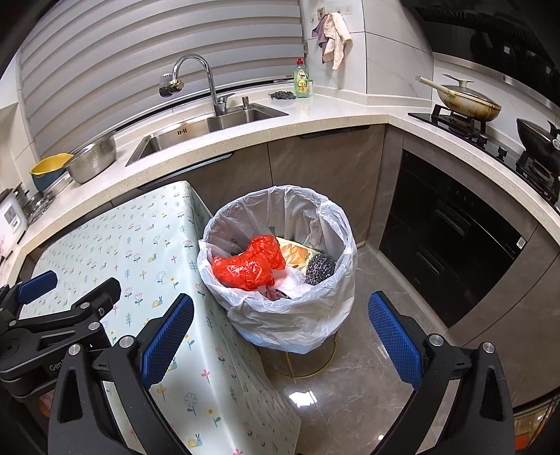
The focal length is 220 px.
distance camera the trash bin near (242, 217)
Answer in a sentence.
Measured from the camera, the trash bin near (242, 217) is 0.424 m away.
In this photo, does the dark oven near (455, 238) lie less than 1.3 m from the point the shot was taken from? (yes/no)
Yes.
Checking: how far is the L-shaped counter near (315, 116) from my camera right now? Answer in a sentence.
Measured from the camera, the L-shaped counter near (315, 116) is 0.630 m away.
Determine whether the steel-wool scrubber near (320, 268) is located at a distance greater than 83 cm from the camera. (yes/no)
No.
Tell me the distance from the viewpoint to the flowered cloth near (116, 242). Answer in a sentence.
The flowered cloth near (116, 242) appears at a camera distance of 0.372 m.
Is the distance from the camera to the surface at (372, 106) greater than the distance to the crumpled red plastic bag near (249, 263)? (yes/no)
Yes.
